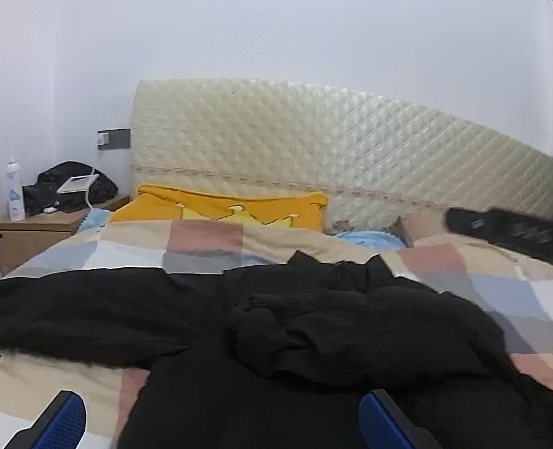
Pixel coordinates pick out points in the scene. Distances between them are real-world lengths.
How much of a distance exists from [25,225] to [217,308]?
2.845 ft

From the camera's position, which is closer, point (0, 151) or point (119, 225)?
point (119, 225)

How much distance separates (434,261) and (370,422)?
0.86m

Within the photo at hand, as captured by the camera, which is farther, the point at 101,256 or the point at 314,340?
the point at 101,256

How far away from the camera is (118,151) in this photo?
125.5 cm

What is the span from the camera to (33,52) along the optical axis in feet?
3.24

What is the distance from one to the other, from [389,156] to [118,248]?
2.977 ft

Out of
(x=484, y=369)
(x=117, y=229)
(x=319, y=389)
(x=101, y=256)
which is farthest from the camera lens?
(x=117, y=229)

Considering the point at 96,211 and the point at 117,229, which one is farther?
the point at 96,211

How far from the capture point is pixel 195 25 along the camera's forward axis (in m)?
1.10

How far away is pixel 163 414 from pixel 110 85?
4.353 feet

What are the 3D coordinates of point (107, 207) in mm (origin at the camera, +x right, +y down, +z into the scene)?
(-616, -85, 1119)

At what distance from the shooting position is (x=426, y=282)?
0.77m

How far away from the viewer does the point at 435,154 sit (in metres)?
1.09

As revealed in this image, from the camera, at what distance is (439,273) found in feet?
2.65

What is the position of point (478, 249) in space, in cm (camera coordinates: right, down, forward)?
(61.3, 4.0, 87.4)

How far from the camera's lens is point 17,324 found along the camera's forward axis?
350mm

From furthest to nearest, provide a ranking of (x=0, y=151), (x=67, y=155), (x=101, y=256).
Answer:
1. (x=67, y=155)
2. (x=0, y=151)
3. (x=101, y=256)

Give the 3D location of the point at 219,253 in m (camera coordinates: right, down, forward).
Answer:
(-0.130, 0.067, 0.757)

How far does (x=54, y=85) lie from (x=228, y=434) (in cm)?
155.6

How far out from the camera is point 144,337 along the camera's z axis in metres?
0.38

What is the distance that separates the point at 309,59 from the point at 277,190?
515 millimetres

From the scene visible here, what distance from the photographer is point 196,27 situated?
3.630 ft
